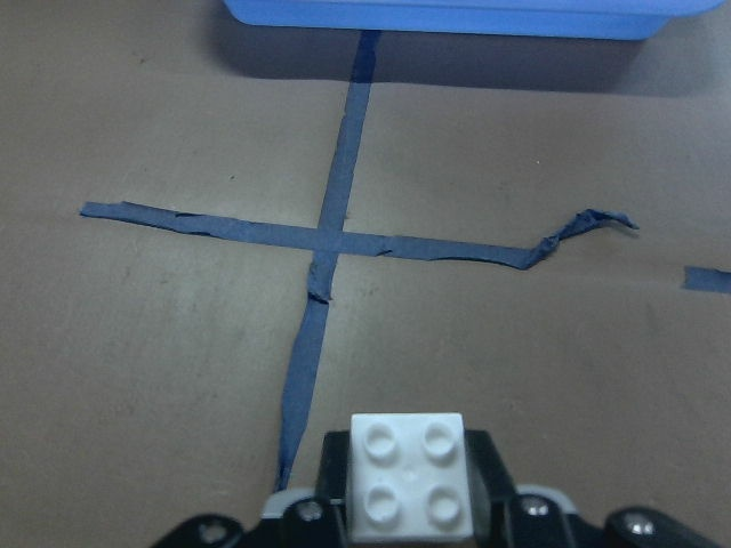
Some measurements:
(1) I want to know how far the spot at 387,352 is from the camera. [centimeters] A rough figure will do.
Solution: 18 centimeters.
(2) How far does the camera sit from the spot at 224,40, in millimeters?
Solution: 267 millimeters.
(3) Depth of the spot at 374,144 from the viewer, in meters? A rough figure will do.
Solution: 0.23 meters.
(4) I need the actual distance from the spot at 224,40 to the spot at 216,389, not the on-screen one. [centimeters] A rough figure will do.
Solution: 18 centimeters.
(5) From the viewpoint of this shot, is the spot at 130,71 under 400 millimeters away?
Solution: Yes.
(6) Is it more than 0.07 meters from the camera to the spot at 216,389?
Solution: Yes.
